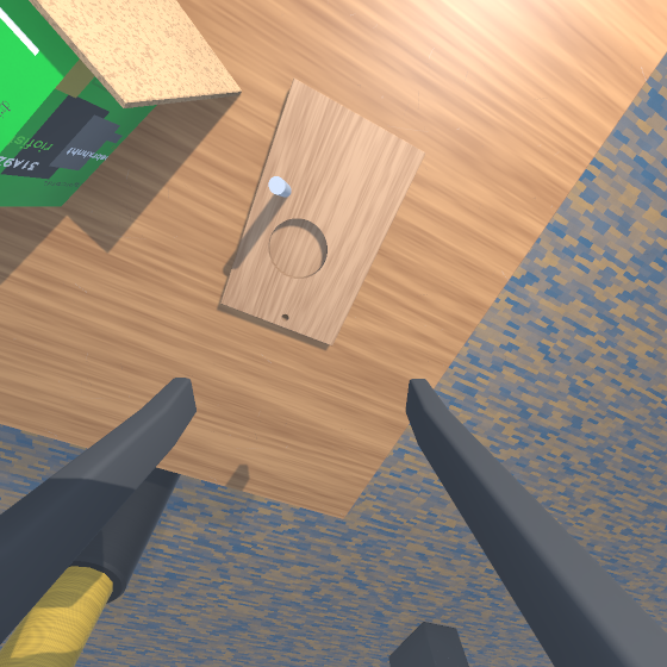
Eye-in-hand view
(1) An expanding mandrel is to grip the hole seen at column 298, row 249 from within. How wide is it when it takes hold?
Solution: 1.8 in
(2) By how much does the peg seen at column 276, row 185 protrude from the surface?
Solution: 2.2 in
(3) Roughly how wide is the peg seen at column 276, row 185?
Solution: 0.4 in
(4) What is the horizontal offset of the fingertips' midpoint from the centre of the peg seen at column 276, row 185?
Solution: 3.1 in
